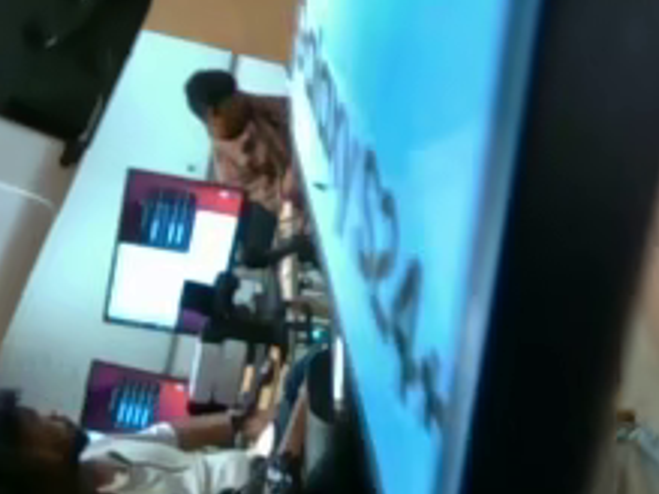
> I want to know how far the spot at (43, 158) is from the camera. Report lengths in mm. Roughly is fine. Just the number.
227
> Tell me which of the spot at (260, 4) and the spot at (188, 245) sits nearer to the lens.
spot at (260, 4)
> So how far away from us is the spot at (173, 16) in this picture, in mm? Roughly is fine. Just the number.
810
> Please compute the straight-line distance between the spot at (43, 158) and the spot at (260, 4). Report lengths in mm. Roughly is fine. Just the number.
606
